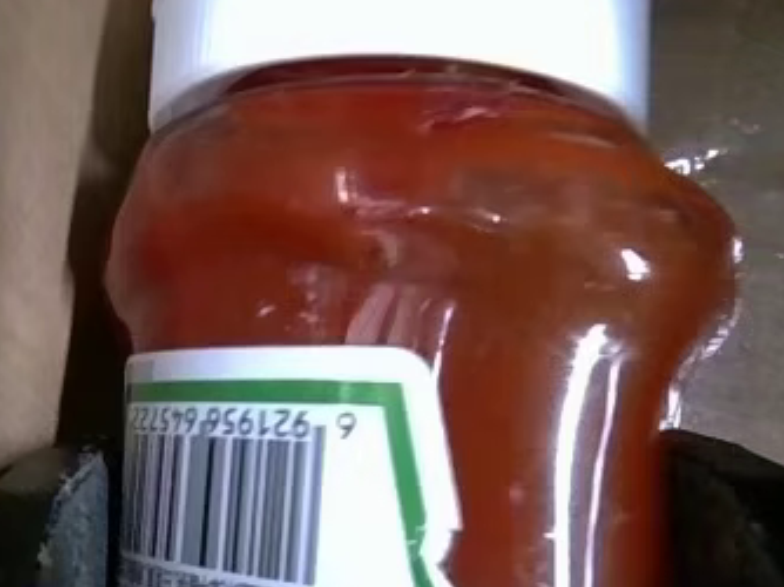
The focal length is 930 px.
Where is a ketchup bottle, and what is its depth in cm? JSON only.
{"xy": [402, 400], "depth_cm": 7.2}
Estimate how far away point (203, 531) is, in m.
0.076
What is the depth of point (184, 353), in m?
0.079
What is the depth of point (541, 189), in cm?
7.4
